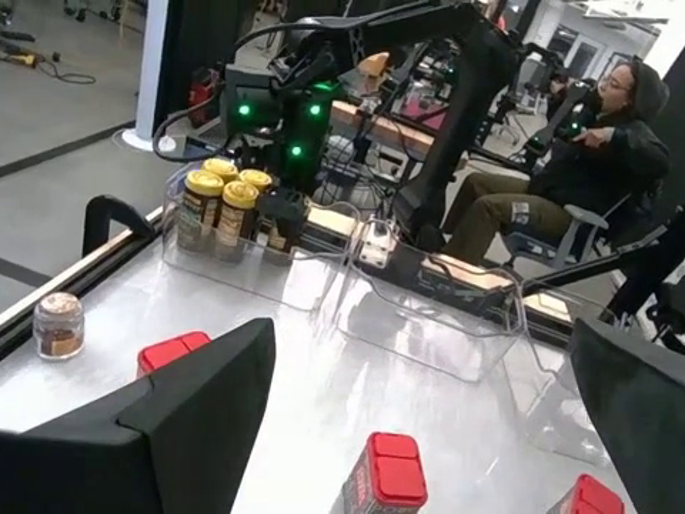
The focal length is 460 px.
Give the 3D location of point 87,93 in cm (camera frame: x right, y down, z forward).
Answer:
(-171.9, -110.8, 329.5)

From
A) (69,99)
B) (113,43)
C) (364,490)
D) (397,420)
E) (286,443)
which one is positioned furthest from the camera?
(113,43)

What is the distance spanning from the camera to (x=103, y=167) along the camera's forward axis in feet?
8.377

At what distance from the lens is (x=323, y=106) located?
0.560 m

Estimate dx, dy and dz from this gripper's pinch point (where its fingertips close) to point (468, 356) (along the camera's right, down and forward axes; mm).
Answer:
(169, 128, 567)

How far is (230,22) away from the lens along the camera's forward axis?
3.239m

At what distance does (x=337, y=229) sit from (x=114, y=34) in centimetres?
487.4

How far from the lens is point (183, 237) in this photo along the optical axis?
26.38 inches

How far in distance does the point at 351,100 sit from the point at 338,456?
5.164ft

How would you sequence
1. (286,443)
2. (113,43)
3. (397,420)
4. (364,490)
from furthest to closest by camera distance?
(113,43), (397,420), (286,443), (364,490)

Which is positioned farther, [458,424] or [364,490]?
[458,424]

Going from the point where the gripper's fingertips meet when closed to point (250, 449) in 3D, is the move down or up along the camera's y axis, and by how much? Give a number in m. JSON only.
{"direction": "down", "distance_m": 0.018}

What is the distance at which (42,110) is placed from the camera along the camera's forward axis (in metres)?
2.888

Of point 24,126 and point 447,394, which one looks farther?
point 24,126

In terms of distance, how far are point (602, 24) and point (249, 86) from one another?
4597mm

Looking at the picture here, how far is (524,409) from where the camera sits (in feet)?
2.020

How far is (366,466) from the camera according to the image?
399mm

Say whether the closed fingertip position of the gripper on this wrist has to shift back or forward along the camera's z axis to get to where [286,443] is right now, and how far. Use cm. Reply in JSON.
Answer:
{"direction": "forward", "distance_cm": 36.3}

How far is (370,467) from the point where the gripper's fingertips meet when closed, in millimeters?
324

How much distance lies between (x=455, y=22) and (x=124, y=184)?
7.527 ft

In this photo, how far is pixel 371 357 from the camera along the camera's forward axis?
24.10 inches

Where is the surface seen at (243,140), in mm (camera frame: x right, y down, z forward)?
(-124, -147, 600)

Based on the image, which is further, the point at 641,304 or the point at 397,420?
the point at 641,304

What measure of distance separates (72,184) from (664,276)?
2474mm

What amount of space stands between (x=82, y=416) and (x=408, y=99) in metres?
1.973

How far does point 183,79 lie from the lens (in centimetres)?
305.4

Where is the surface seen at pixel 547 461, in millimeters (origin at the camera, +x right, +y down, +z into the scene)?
(255, 255, 549)
